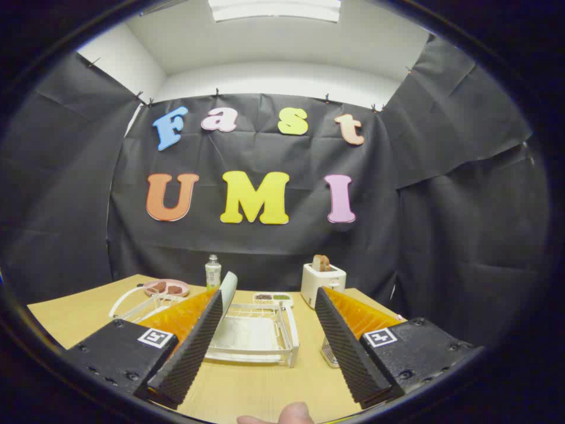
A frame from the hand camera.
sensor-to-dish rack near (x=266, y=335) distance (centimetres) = 38.7
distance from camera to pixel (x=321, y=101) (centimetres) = 112.3
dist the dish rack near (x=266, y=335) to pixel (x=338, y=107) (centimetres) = 150.9
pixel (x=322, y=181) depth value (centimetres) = 102.4
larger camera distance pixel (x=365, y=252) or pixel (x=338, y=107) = pixel (x=338, y=107)
